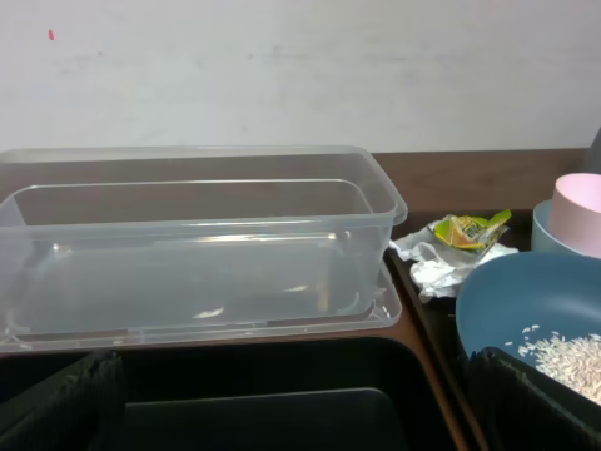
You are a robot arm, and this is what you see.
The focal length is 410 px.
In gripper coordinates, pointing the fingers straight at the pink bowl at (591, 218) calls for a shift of 23 centimeters to the right and 6 centimeters down.
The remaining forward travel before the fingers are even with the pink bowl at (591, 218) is 22 centimeters.
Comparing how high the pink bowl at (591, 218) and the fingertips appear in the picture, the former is higher.
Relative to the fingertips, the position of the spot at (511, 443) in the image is lower.
